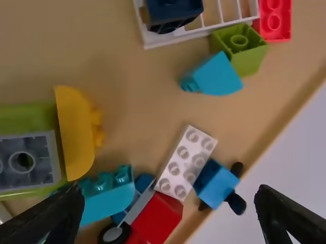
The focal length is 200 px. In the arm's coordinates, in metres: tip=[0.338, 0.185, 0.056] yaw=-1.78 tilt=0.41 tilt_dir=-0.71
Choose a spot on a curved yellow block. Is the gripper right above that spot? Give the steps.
Curved yellow block: at (77, 132)
Going straight down, the gripper lands at: (149, 154)
Error right in the picture ≈ -0.051 m
Error up in the picture ≈ 0.026 m
Picture right, in the arm's axes = (cos(yaw), sin(yaw)) = (cos(-1.78), sin(-1.78)) = (-0.208, -0.978)
Picture up, in the arm's axes = (-sin(yaw), cos(yaw)) = (0.978, -0.208)
Move = error right · picture right + error up · picture up = -0.051 · (-0.208, -0.978) + 0.026 · (0.978, -0.208) = (0.036, 0.044) m
New position = tip + move = (0.338, 0.185) + (0.036, 0.044) = (0.374, 0.229) m
Distance to move = √(0.036² + 0.044²) = 0.057 m
Lined up (within 0.02 m)? 0.057 ≥ 0.02, so no
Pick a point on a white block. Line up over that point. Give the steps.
White block: at (185, 162)
Going straight down, the gripper lands at: (149, 154)
Error right in the picture ≈ 0.030 m
Error up in the picture ≈ -0.008 m
Picture right, in the arm's axes = (cos(yaw), sin(yaw)) = (cos(-1.78), sin(-1.78)) = (-0.208, -0.978)
Picture up, in the arm's axes = (-sin(yaw), cos(yaw)) = (0.978, -0.208)
Move = error right · picture right + error up · picture up = 0.030 · (-0.208, -0.978) + (-0.008) · (0.978, -0.208) = (-0.014, -0.028) m
New position = tip + move = (0.338, 0.185) + (-0.014, -0.028) = (0.324, 0.157) m
Distance to move = √((-0.014)² + (-0.028)²) = 0.031 m
Lined up already (within 0.02 m)? 0.031 ≥ 0.02, so no
